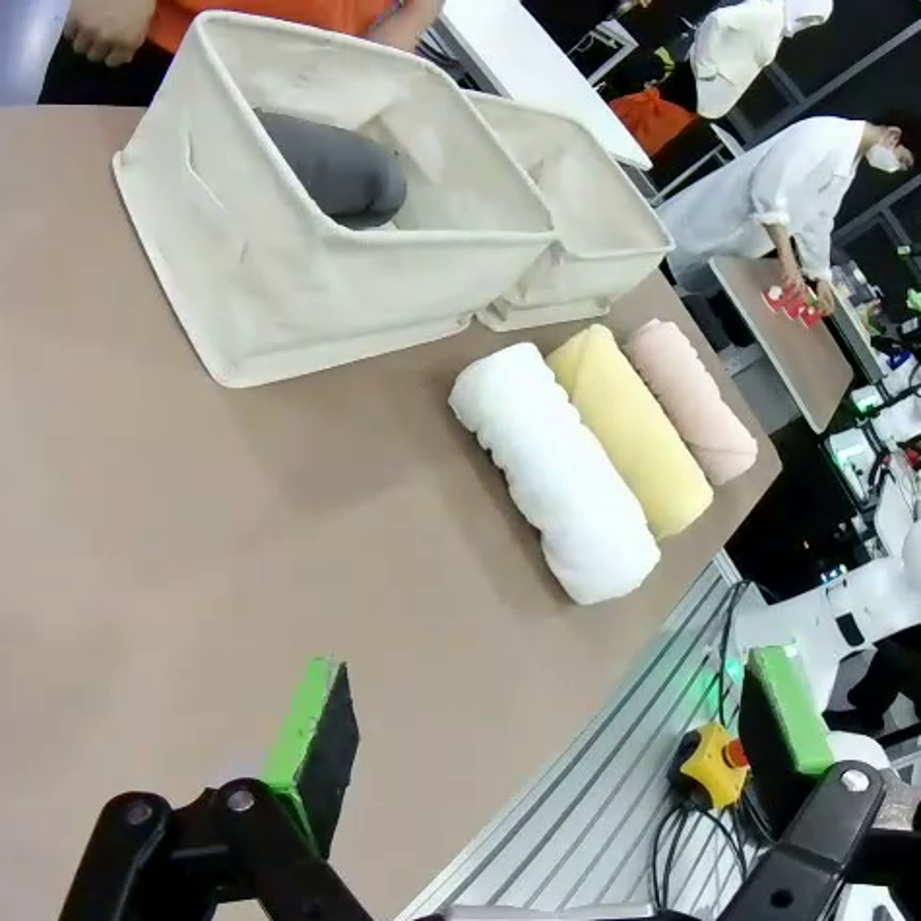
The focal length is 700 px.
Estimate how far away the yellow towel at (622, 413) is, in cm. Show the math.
Physical size ≈ 20.7 cm
Edges: (574, 336), (690, 522)
Apparent size = √((690 - 574)² + (522 - 336)²) = 219 px
Distance from the camera = focal length × physical size / apparent size = 700 × 20.7 / 219 = 66.2 cm
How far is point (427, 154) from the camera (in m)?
0.592
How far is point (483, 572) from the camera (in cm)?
50.1
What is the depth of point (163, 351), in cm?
38.7
